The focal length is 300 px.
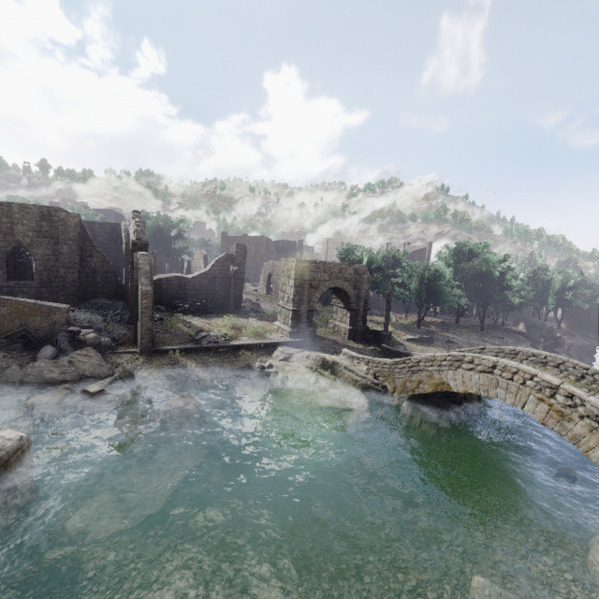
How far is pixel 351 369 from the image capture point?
18109mm

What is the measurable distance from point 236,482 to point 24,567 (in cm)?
578

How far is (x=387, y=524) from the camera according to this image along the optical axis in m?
9.62

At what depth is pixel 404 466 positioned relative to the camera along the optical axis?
12.9 meters

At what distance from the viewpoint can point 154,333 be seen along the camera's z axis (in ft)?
65.0

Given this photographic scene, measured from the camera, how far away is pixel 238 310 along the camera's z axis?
31.5 m

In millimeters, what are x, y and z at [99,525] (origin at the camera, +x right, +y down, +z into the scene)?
(-5807, 6568, 8703)

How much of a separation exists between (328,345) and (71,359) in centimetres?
1603

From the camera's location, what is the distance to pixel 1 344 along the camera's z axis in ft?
48.0

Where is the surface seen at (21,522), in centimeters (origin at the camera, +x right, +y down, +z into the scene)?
(-767, 615, 825)

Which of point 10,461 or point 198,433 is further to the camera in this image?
point 198,433

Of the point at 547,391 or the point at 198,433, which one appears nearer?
the point at 547,391

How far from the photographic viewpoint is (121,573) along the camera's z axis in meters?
7.61

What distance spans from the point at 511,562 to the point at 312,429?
828cm

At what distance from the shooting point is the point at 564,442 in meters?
16.5

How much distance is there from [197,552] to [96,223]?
1339 inches

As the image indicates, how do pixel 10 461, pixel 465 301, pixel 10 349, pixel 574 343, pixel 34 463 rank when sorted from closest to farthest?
pixel 10 461 < pixel 34 463 < pixel 10 349 < pixel 465 301 < pixel 574 343

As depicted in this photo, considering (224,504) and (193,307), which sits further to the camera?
(193,307)

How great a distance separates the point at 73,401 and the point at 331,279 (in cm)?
1781

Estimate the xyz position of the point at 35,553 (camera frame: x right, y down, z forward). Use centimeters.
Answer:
(-685, 658, 776)

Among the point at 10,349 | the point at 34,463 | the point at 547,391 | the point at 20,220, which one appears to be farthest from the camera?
the point at 20,220

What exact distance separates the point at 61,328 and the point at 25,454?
8799 millimetres

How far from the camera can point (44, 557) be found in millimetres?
7707
